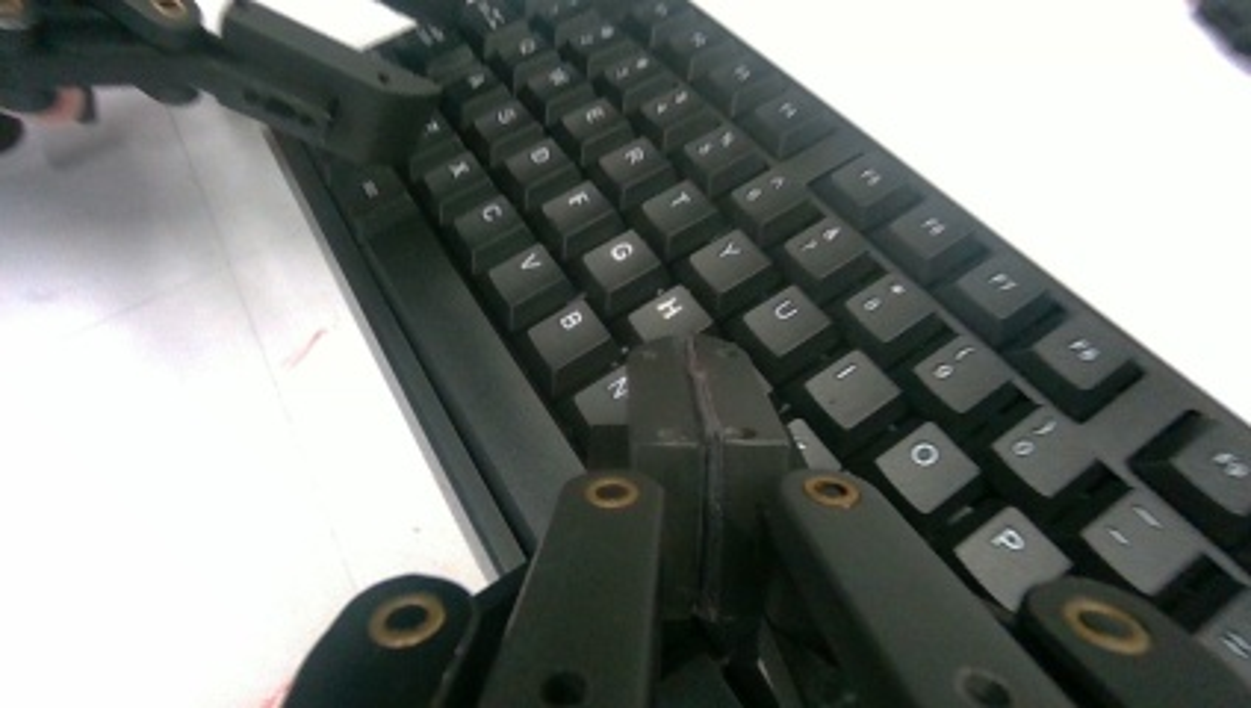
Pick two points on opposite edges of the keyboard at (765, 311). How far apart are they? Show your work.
Actual span ≈ 18.7 cm
Endpoints: (328, 244), (1179, 375)
Span in pixels = √((1179 − 328)² + (375 − 244)²) = 861 px
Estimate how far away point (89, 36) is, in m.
0.116
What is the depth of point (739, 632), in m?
0.086
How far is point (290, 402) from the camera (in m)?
0.153
